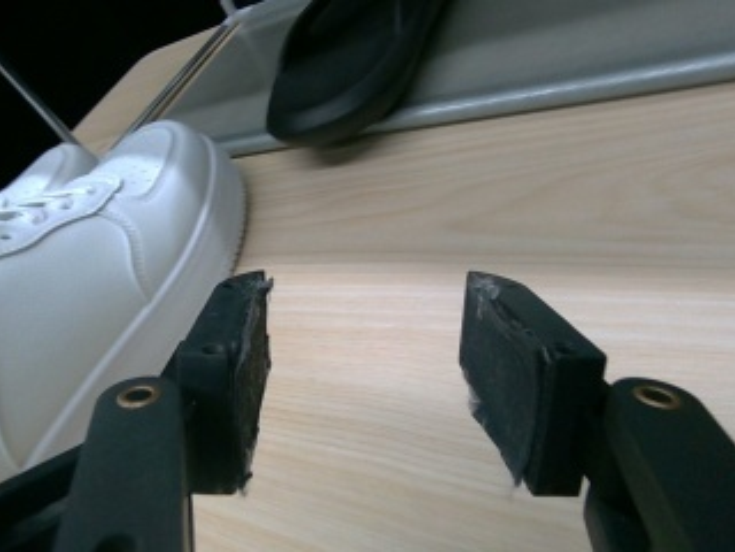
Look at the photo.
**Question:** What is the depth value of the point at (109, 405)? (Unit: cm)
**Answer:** That's 6.3 cm.

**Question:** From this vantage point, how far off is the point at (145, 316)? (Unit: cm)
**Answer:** I'd say 21.3 cm.

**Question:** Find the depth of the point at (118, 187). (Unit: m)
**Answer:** It's 0.231 m away.

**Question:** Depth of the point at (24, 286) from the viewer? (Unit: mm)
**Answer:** 177 mm or so.

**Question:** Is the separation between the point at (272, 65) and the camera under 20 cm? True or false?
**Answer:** False

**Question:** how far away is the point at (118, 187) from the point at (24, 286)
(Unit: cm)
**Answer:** ~7.2 cm

